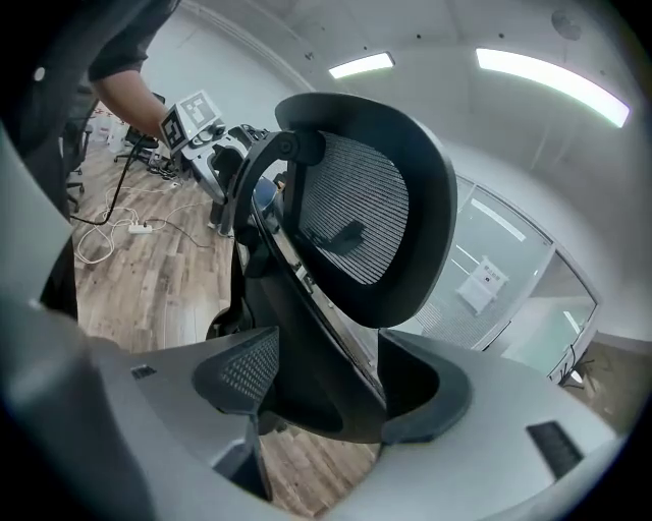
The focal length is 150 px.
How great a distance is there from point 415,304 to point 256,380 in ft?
0.447

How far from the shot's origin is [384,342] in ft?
0.262

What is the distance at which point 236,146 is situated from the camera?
228 millimetres

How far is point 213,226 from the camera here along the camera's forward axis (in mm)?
1476

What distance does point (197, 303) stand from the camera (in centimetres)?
81.5

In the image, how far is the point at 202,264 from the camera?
105.8 cm

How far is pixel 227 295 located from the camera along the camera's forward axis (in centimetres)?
102.6

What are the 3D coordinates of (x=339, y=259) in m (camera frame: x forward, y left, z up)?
(0.177, -0.013, -0.003)

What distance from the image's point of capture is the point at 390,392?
7.2 centimetres

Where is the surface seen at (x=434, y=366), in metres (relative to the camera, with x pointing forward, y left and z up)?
(0.048, -0.044, -0.045)

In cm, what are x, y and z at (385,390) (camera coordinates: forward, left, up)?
(7.7, -3.6, -8.5)

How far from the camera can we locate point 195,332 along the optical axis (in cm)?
68.7

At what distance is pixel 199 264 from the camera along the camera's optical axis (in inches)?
40.82
